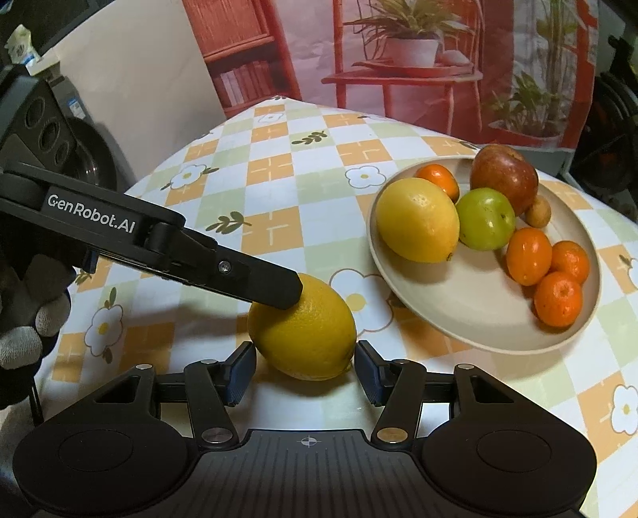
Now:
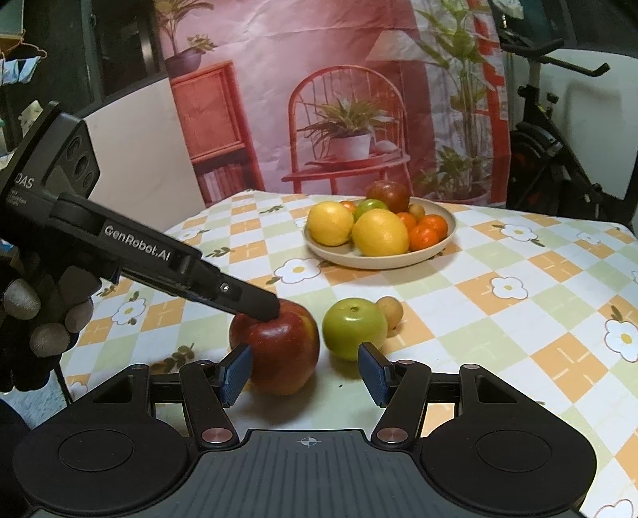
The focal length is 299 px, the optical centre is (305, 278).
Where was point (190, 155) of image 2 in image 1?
[202, 53]
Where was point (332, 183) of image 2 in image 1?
[385, 91]
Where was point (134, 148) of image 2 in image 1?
[138, 48]
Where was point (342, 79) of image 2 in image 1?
out of view
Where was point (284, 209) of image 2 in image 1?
[328, 140]
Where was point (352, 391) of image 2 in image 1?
out of view
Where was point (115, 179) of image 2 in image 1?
[118, 84]
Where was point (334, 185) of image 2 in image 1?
[387, 92]
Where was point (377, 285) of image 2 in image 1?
hidden
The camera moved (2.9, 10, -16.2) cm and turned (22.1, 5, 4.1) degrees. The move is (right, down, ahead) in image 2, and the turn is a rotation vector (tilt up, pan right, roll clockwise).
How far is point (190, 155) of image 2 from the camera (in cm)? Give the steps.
Match in image 1: (202, 53)
Lens distortion: too large to triangulate
Estimated depth ~ 84.9 cm
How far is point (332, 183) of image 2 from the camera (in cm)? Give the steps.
Match in image 1: (385, 91)
Lens distortion: too large to triangulate
Estimated depth ~ 97.5 cm
